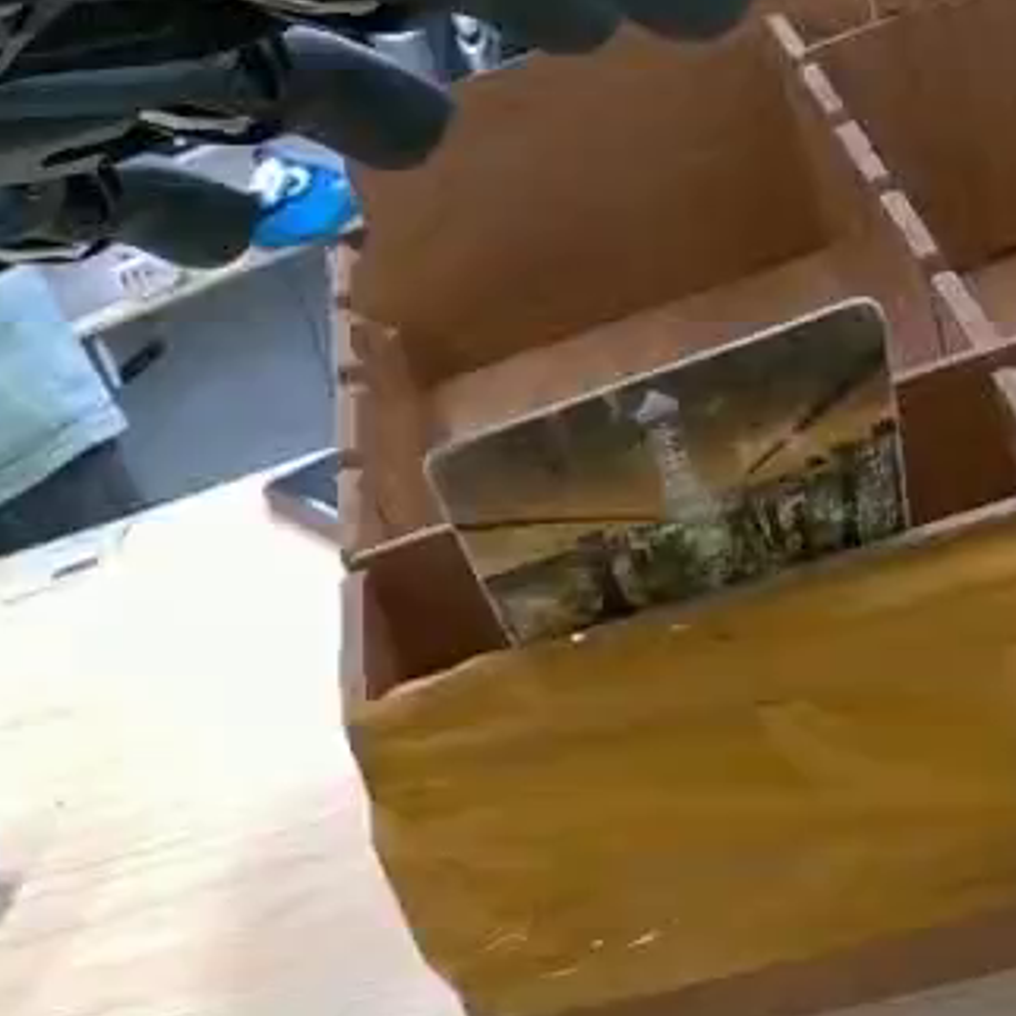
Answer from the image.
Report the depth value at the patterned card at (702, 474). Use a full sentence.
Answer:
The patterned card at (702, 474) appears at a camera distance of 6.3 in.
